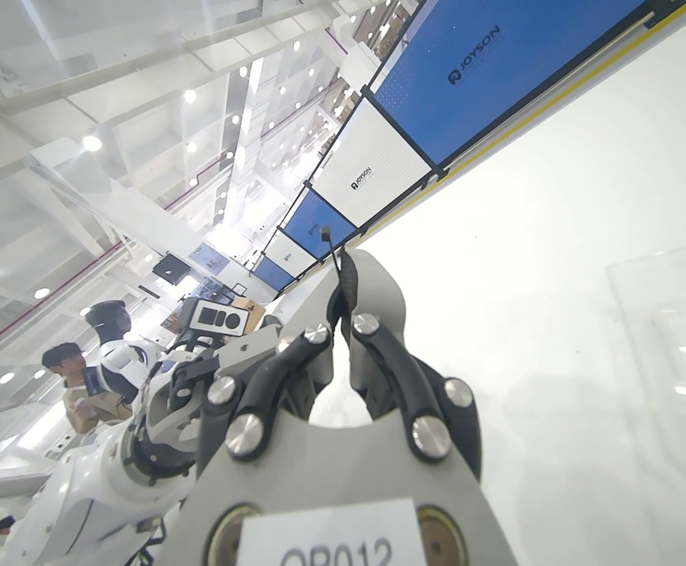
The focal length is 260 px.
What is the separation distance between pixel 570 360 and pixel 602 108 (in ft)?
1.036

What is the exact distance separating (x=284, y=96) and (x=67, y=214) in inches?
235.58

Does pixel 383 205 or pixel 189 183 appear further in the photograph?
pixel 189 183

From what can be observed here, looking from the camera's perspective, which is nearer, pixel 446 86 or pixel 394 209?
pixel 446 86

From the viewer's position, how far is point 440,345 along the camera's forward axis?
0.812 ft

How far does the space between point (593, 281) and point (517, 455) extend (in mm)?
129

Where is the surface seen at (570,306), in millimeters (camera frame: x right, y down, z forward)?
(159, 27, 173)

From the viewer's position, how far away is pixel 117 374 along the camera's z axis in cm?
124.6

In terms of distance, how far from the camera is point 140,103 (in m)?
4.754

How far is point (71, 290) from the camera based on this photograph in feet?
17.395

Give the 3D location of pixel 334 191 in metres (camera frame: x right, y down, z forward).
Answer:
(-0.154, -0.993, 3.050)

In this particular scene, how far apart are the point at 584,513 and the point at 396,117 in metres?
2.586

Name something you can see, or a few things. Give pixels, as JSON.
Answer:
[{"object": "black zip tie", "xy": [335, 258]}, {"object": "tray", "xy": [654, 322]}]

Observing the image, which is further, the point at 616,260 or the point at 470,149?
the point at 470,149

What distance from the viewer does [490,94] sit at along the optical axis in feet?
6.052

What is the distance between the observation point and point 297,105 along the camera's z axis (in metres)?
7.287

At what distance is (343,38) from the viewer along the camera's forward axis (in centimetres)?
721.3

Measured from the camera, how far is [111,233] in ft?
18.956
